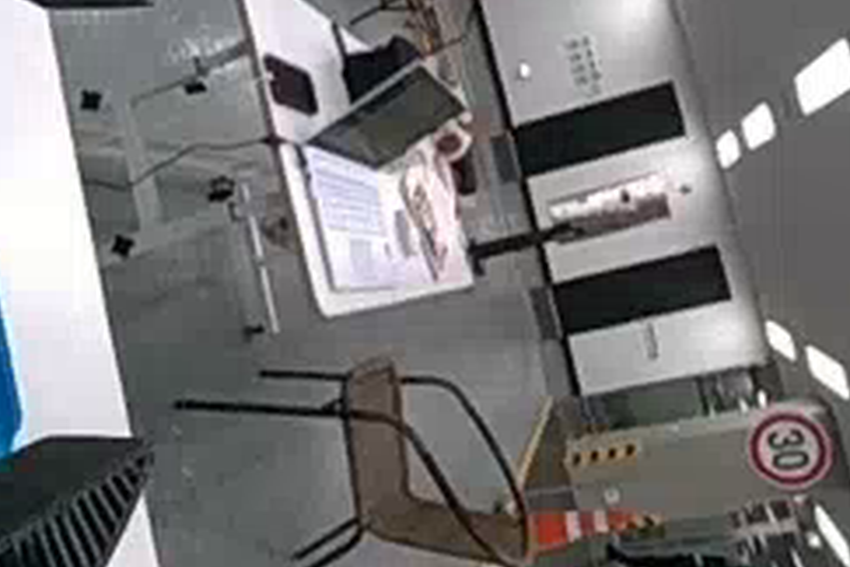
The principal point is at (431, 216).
Question: Determine the vector, in centimeters, from the camera's origin to the round sign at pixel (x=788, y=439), with components along x right, y forward, z up.
Answer: [207.8, 440.0, -129.5]

